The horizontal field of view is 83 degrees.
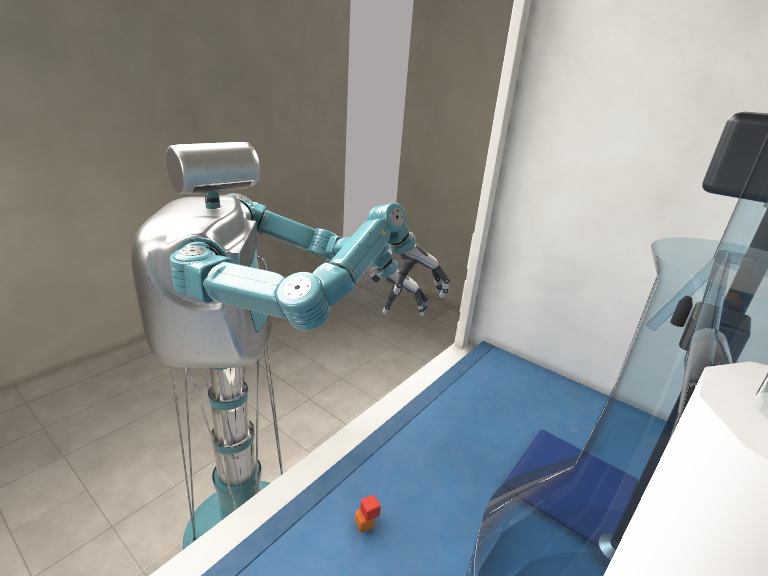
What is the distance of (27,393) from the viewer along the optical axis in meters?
2.700

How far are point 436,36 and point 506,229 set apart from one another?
8.206 ft

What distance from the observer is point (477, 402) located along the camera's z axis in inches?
61.66

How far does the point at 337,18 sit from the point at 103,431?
142.63 inches

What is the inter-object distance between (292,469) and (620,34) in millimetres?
1638

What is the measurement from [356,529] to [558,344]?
106.3cm

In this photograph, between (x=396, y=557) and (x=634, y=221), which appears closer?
(x=396, y=557)

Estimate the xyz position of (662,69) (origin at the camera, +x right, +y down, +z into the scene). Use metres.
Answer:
(0.811, -0.637, 1.261)

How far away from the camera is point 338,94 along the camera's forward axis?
405.7 centimetres

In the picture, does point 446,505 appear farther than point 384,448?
No

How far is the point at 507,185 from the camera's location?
5.447ft

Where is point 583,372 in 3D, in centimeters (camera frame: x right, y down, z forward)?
(78.1, 33.1, 169.4)

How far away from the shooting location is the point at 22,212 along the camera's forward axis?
8.232 feet

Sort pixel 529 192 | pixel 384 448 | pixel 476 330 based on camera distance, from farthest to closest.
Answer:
pixel 476 330
pixel 529 192
pixel 384 448

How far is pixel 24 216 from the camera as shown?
8.275 feet

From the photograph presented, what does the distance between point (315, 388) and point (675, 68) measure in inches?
98.76

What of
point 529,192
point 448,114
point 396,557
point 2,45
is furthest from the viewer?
point 448,114

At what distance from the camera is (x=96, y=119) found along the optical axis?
103.93 inches

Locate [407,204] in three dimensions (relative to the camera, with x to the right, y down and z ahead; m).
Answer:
(0.225, -0.801, 4.151)

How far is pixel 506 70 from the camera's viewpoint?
1.469 m

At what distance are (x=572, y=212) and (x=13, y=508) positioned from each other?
277.2 cm

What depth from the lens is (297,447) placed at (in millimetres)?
2469
